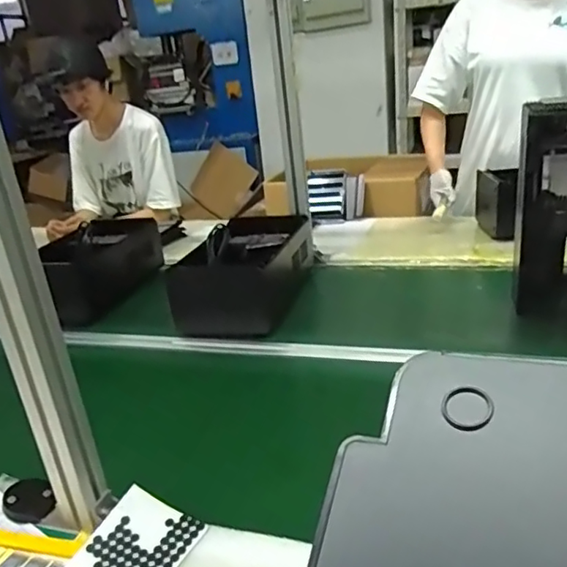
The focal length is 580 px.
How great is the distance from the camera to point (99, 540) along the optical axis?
61.0 centimetres

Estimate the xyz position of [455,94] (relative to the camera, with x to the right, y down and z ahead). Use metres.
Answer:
(0.463, -0.507, 1.618)

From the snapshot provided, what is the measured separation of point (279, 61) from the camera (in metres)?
1.256

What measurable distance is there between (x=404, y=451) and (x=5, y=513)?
68.0 cm

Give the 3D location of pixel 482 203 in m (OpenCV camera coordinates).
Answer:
(0.490, -0.195, 1.461)

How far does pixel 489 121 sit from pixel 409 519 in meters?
1.580

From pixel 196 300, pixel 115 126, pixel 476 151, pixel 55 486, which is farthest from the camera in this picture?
pixel 115 126

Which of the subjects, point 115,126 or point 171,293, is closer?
point 171,293

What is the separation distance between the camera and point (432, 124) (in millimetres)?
1641

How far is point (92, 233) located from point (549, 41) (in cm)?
121.6

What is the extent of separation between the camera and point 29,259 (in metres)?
0.542

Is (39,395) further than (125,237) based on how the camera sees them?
No

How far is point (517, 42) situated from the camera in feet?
4.984

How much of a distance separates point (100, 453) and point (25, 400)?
11.2cm

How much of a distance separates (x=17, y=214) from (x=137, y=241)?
0.844 metres

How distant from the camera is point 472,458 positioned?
0.452 feet

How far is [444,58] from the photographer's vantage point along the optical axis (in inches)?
63.28

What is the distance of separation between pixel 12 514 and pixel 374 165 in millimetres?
1416

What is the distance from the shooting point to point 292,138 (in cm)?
134.2

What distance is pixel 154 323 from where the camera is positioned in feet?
3.681

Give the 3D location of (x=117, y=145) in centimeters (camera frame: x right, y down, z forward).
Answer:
(-53.6, -44.3, 190.6)

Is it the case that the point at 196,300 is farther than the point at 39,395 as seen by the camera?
Yes

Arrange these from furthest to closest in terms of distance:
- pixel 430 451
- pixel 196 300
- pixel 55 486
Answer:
pixel 196 300 → pixel 55 486 → pixel 430 451
